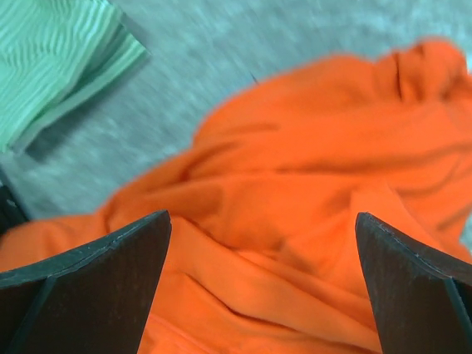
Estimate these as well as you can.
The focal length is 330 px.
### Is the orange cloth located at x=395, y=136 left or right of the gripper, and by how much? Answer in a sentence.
The left/right gap between the gripper fingers and the orange cloth measures 10.0 cm to the right.

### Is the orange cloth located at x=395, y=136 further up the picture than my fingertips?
Yes.

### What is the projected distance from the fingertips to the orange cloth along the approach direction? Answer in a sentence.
Depth-wise, along the approach, the orange cloth lies in front of the fingers by 10.6 cm.

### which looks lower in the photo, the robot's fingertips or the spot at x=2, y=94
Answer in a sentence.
The robot's fingertips are lower in the photo.

